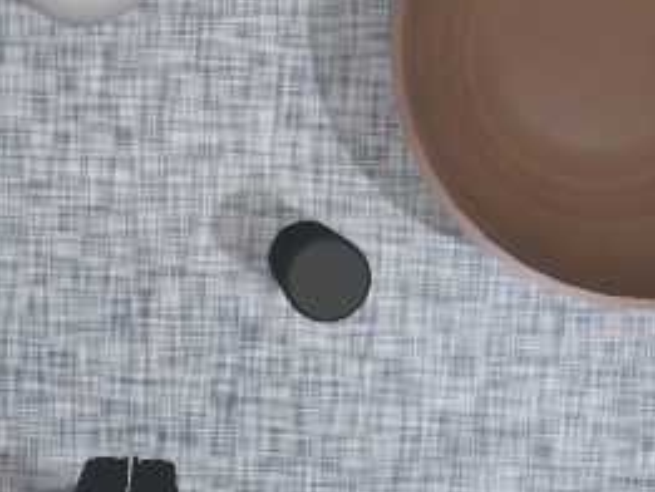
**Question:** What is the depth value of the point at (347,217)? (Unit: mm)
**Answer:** 263 millimetres

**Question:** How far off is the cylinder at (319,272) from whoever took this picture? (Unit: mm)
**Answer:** 223 millimetres

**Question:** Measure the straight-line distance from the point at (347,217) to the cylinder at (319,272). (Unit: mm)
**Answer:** 44 millimetres

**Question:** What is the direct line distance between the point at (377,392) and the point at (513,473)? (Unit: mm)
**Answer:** 51 millimetres

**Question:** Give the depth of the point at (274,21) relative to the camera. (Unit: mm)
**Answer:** 250 millimetres

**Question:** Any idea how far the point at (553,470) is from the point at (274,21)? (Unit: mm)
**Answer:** 167 millimetres

